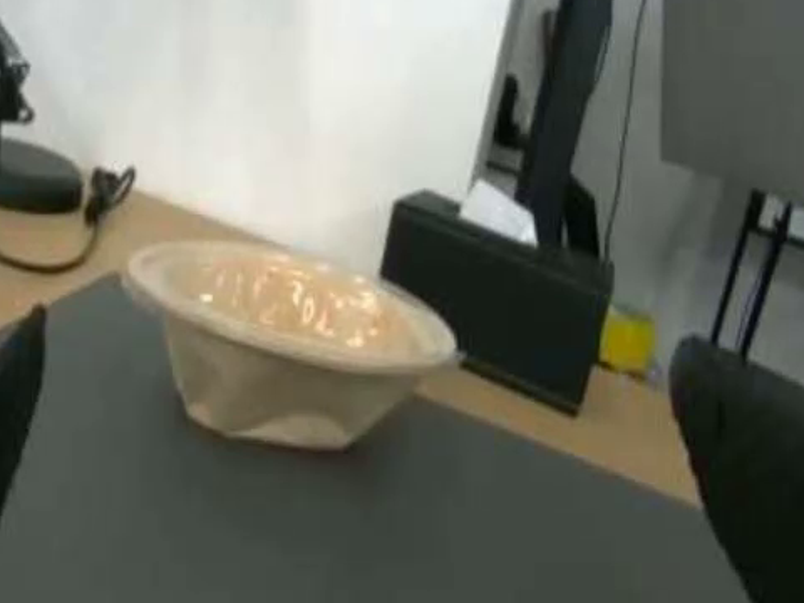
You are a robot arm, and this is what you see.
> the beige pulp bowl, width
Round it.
0.16 meters
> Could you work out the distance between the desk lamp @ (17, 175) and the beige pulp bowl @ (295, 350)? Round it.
0.45 meters
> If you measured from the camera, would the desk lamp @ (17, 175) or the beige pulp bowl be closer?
the beige pulp bowl
